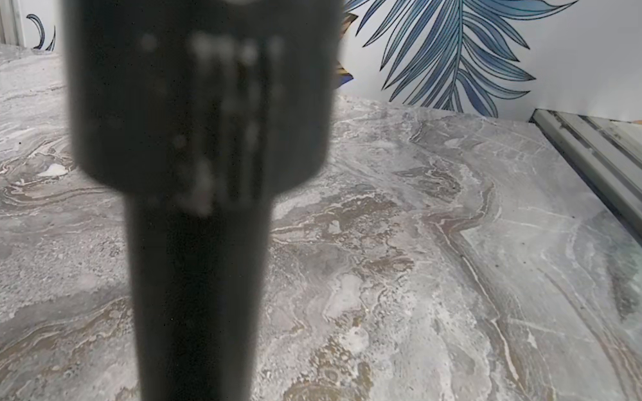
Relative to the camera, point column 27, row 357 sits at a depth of 152 mm.
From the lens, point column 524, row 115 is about 596 mm away.
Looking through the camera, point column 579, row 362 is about 238 mm away.
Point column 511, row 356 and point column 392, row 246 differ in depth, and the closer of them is point column 511, row 356.
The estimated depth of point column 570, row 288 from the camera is 289 mm.
